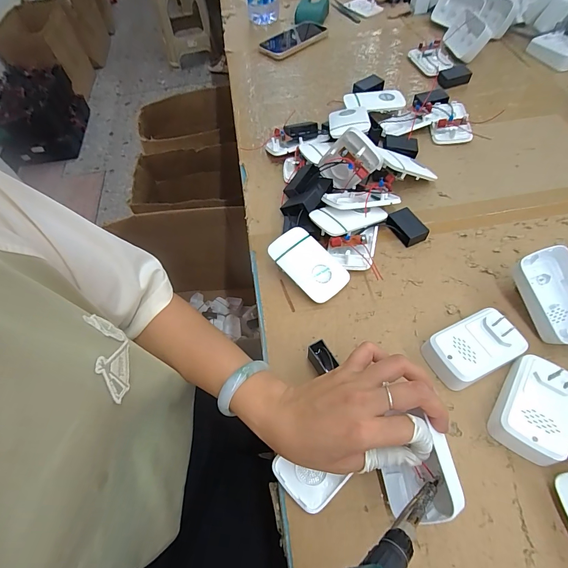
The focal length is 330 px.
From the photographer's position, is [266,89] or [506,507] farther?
[266,89]

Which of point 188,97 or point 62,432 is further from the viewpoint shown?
point 188,97

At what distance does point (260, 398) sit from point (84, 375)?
0.440 feet

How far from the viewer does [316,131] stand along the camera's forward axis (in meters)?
0.531

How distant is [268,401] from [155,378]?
0.337 feet

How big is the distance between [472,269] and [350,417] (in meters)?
0.271

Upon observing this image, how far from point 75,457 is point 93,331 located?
0.268 feet

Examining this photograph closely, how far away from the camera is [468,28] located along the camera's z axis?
668 mm

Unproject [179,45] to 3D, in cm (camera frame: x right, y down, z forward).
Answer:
(-67.0, -150.5, 225.2)

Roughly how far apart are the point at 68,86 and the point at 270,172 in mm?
2110

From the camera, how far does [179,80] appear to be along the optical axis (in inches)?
90.13

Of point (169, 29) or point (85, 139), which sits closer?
point (85, 139)

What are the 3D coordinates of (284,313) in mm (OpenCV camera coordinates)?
(0, 36, 379)

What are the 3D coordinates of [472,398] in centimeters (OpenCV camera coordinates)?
(18.4, 11.4, 31.3)

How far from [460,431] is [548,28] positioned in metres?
0.766

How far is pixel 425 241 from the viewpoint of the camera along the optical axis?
1.401 feet

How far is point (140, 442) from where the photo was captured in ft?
0.897

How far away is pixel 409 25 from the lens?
2.493 feet

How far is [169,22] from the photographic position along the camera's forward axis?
2163mm

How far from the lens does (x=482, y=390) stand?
0.315 meters

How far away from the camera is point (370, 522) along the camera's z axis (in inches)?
10.24

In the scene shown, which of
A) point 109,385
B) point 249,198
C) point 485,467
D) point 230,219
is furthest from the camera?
point 230,219

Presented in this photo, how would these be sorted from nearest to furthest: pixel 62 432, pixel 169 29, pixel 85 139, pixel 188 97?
pixel 62 432
pixel 188 97
pixel 85 139
pixel 169 29
